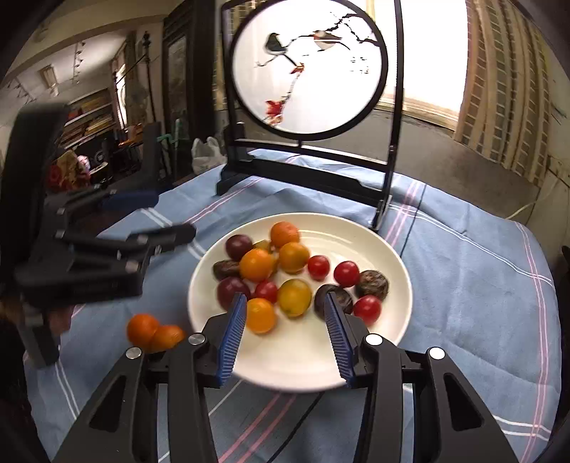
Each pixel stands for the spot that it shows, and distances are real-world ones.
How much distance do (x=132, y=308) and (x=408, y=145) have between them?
3.571ft

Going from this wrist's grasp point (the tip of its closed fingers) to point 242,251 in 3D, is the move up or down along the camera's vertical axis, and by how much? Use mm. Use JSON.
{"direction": "up", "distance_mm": 25}

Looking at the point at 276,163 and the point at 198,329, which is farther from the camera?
the point at 276,163

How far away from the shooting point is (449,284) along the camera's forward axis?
9.85 inches

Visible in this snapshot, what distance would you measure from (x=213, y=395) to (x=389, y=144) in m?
0.392

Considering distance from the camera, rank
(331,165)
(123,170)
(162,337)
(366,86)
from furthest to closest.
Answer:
(123,170) > (331,165) > (366,86) > (162,337)

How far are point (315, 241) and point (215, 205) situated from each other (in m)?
0.226

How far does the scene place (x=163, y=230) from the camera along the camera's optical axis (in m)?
0.135

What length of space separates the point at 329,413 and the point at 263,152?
0.646m

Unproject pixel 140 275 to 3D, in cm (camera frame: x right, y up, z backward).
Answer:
(-7.7, -1.8, -9.7)

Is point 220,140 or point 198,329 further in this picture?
point 220,140

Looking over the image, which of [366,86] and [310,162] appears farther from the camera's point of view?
[310,162]

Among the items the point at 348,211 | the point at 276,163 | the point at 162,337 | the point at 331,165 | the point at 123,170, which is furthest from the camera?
the point at 123,170

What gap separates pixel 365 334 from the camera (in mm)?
84

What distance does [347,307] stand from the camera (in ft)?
0.691

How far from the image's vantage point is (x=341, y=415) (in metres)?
0.147

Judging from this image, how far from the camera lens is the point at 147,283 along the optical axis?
27.2cm

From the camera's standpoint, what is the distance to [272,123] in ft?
1.225

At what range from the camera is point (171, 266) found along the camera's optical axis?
0.979 ft

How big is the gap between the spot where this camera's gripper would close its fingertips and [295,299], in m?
0.087

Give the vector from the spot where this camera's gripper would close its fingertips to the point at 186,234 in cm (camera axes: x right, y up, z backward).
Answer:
(-7.5, 4.2, -2.2)

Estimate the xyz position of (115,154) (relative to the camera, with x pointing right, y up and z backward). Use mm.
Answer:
(-3085, 1599, -2837)

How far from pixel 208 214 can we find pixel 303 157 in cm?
32.5

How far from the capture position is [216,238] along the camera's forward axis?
13.67 inches

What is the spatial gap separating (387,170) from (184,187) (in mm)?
447

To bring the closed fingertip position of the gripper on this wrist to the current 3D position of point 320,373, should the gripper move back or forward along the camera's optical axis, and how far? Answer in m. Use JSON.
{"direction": "forward", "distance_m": 0.039}

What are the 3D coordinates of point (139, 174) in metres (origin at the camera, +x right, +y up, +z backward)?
(-1.397, 0.642, -1.670)
